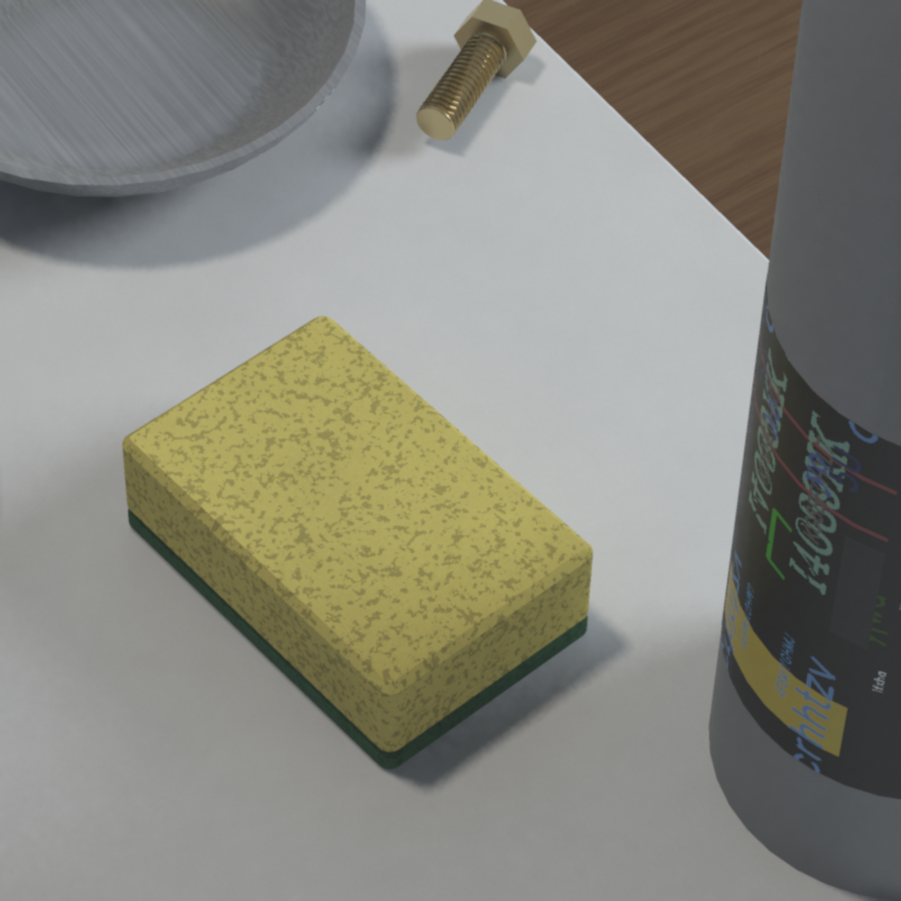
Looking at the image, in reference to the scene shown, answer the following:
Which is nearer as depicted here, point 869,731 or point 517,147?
point 869,731

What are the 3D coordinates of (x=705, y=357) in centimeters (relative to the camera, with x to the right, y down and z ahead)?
(6.6, -2.4, 90.0)

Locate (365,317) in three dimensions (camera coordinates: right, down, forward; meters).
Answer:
(-0.022, -0.035, 0.907)

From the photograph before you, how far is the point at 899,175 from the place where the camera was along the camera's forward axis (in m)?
0.629

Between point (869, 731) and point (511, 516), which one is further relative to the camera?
point (511, 516)

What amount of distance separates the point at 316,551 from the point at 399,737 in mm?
48

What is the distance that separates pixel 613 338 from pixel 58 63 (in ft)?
0.584

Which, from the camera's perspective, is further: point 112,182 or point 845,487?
point 112,182

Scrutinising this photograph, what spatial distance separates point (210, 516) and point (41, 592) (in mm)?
53

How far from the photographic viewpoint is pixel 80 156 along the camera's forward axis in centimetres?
93.7

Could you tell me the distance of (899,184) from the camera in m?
0.630

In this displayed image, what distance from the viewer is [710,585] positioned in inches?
33.55

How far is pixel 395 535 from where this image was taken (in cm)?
81.8

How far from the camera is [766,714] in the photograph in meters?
0.770

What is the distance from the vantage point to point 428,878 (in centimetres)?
79.6

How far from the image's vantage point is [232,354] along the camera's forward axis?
35.34 inches

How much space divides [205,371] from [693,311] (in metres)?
0.128

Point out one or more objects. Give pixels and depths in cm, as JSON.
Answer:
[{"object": "bolt", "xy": [476, 65], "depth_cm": 94.8}]
